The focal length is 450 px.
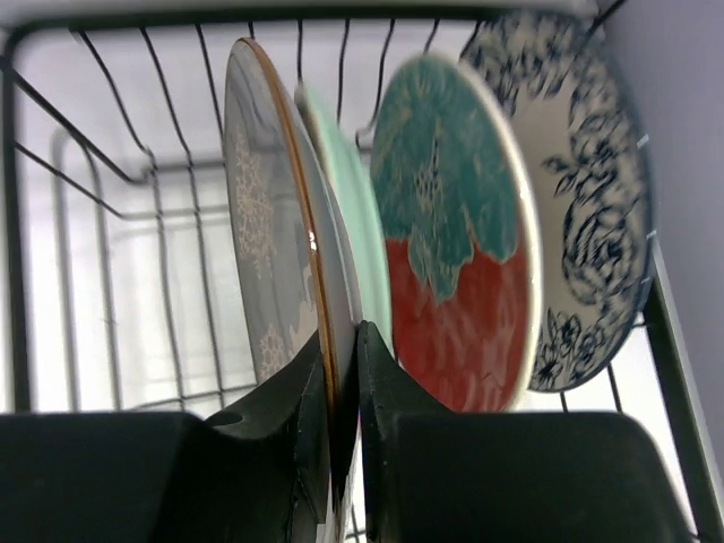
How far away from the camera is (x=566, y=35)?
212 mm

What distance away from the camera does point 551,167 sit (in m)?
0.238

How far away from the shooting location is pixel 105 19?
205 millimetres

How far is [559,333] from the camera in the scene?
0.816 feet

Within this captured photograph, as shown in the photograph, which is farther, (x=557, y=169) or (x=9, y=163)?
(x=557, y=169)

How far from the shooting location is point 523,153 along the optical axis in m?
0.259

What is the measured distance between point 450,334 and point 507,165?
128 mm

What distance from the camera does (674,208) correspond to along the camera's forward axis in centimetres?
42.7

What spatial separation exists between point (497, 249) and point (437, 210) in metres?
0.070

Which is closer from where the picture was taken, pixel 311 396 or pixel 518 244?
pixel 311 396

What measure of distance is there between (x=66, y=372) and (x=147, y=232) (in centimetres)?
10.9

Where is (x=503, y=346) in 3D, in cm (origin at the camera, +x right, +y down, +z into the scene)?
(6.3, 3.2, 20.1)

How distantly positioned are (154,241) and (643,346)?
42.8 centimetres

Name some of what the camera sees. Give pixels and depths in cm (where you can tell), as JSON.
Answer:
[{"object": "pale green plate", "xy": [364, 232]}, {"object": "grey-brown plate", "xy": [267, 226]}, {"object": "teal-and-red-orange plate", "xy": [453, 238], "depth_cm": 25.8}]

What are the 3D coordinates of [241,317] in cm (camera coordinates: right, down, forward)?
(-9.1, 3.1, 33.1)

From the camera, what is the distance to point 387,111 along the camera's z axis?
0.293m

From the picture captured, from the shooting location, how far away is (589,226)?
0.217 meters
